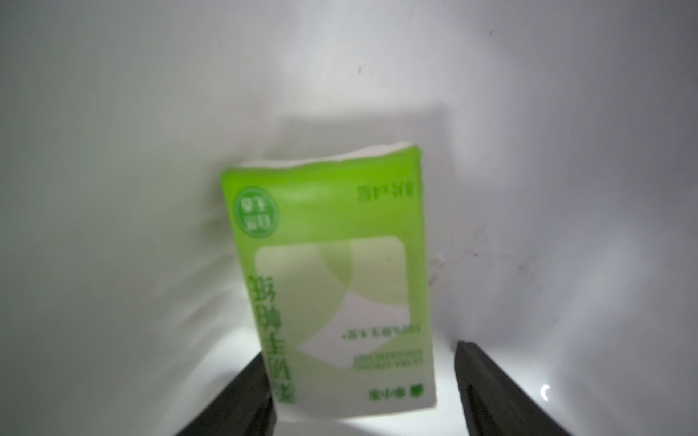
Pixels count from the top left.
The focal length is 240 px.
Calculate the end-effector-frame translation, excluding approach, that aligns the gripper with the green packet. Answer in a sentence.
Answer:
That's 13 mm left and 59 mm up.
